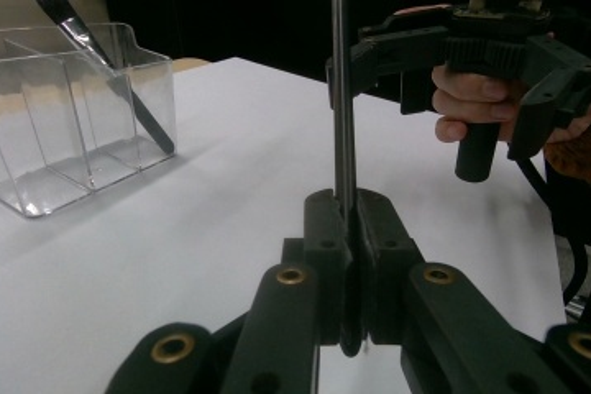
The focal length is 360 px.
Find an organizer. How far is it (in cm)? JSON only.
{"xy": [58, 140], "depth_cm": 22.3}
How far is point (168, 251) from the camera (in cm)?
22.6
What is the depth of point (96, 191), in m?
0.261
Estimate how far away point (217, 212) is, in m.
0.265
